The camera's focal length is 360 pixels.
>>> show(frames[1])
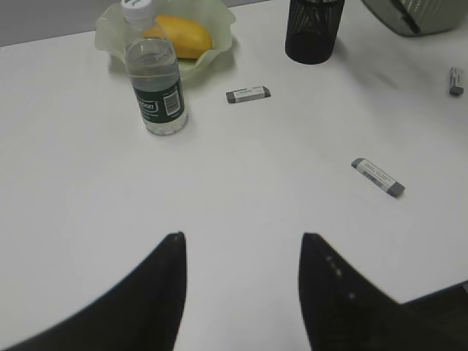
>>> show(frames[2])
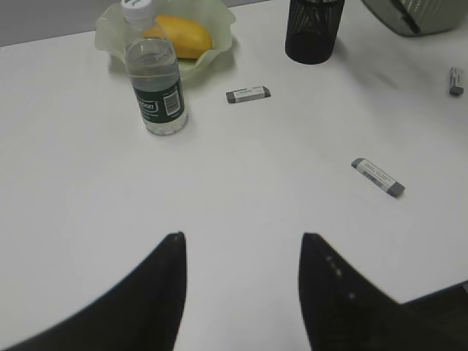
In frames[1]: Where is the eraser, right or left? Right
